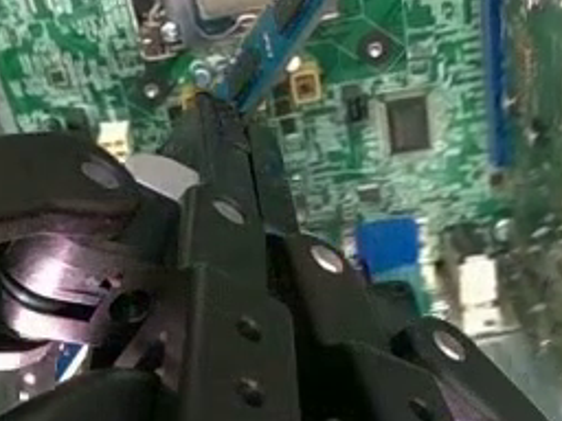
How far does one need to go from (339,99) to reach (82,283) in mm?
198

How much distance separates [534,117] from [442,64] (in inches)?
1.85

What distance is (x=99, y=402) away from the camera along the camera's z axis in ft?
0.273

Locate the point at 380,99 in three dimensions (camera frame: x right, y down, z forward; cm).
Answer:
(3.3, -3.7, 30.0)

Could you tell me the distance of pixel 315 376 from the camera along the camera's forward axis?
0.110 meters

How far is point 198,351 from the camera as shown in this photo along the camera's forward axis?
0.087m

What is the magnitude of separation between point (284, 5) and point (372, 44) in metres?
0.107

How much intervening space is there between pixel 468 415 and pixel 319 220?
20.8 centimetres

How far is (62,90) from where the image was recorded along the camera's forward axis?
29.0 centimetres

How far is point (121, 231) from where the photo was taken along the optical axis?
0.119 metres

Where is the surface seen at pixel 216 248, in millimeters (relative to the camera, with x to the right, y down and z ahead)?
(-9, 5, 114)

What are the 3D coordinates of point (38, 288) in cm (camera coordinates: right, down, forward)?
(-3.2, 1.0, 11.0)

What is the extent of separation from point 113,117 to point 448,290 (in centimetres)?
13.3

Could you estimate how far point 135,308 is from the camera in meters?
0.112

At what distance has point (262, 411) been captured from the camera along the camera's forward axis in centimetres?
8.4

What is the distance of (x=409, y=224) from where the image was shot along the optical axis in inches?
12.77

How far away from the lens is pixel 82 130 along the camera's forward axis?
29.8cm

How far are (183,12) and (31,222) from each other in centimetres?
18.3
